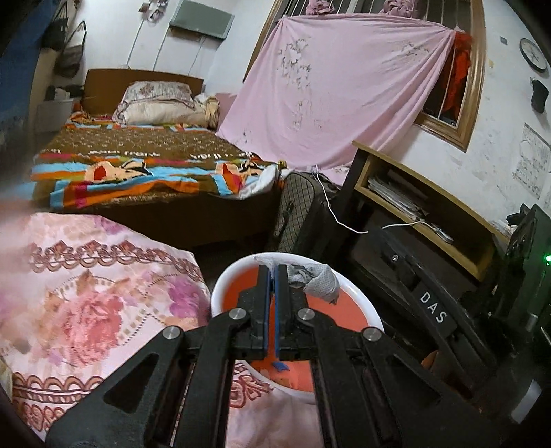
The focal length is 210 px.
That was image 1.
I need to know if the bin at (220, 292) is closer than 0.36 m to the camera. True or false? True
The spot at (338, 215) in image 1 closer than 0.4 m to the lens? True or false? False
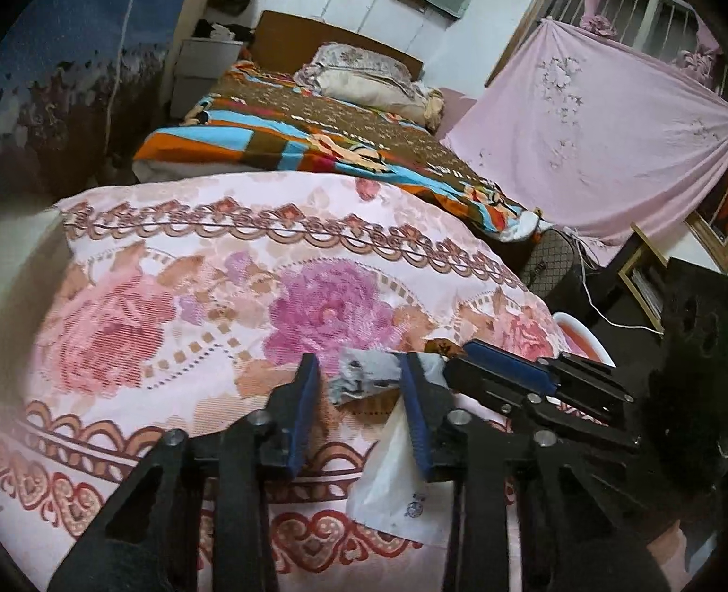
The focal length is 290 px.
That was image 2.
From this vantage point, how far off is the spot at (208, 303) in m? 0.13
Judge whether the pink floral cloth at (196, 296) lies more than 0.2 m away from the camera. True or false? False
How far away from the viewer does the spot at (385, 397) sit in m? 0.13
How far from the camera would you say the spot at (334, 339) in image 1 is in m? 0.06
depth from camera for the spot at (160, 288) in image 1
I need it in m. 0.19
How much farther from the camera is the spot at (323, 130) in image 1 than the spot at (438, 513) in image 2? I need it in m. 1.00
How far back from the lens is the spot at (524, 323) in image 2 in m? 0.24
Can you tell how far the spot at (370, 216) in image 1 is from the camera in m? 0.92
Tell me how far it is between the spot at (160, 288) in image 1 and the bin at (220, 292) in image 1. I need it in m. 0.09
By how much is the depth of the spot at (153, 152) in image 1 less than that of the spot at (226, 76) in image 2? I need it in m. 0.17
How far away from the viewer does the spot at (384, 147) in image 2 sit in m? 0.99
